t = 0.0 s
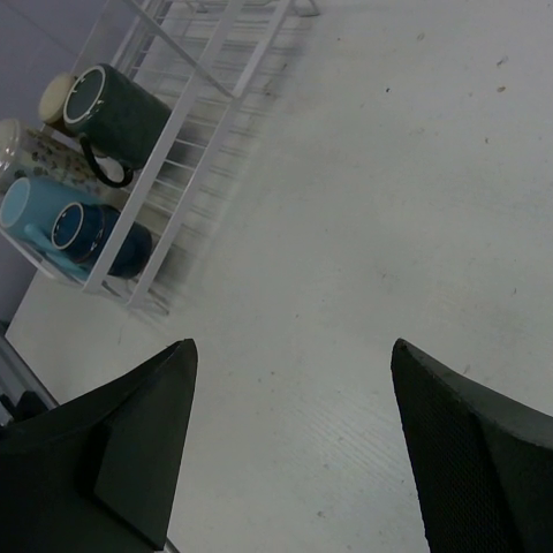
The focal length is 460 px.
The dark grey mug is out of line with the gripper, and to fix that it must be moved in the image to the right.
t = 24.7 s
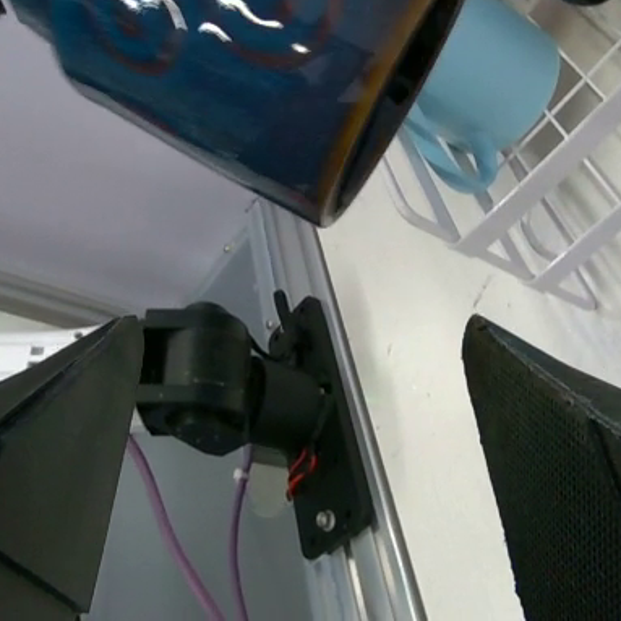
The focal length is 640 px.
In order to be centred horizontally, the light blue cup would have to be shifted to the left.
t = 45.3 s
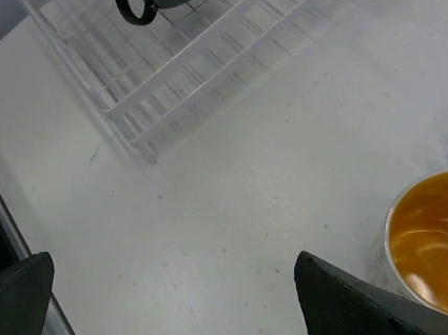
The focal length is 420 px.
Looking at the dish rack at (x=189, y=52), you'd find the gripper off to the left in this shot.
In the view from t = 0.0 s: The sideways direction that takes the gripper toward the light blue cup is left.
